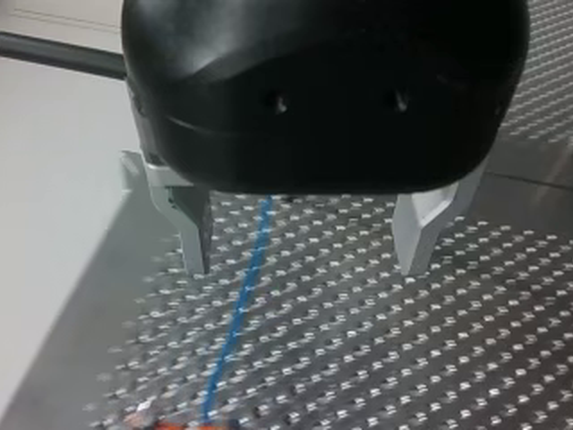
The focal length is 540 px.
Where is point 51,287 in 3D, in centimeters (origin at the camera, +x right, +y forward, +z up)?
(-18.3, 41.6, -5.6)

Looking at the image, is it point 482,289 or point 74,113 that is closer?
point 482,289

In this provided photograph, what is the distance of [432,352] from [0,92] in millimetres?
512

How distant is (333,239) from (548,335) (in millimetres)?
174

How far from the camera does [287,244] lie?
440mm

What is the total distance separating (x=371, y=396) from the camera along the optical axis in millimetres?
361

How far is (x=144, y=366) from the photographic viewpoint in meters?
0.36

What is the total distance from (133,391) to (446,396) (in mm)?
208

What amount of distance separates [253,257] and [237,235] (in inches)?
1.00

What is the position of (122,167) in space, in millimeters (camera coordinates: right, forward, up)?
(-155, 509, 45)

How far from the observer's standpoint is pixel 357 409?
0.35m

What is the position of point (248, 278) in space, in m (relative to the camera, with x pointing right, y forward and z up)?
(-0.029, 0.411, -0.048)

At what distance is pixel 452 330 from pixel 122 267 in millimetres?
249

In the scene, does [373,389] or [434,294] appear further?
[434,294]

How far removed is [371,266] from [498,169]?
189 mm

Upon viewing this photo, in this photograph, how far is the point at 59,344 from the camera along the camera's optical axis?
14.12 inches

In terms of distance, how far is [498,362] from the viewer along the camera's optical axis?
0.39m

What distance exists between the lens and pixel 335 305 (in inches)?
15.98

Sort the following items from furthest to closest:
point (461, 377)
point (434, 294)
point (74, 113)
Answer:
point (74, 113)
point (434, 294)
point (461, 377)

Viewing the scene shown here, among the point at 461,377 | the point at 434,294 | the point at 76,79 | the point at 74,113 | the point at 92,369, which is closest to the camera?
the point at 92,369

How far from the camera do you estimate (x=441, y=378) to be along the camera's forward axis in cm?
37.5

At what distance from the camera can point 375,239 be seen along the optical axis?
1.495ft

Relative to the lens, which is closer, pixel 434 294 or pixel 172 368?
pixel 172 368
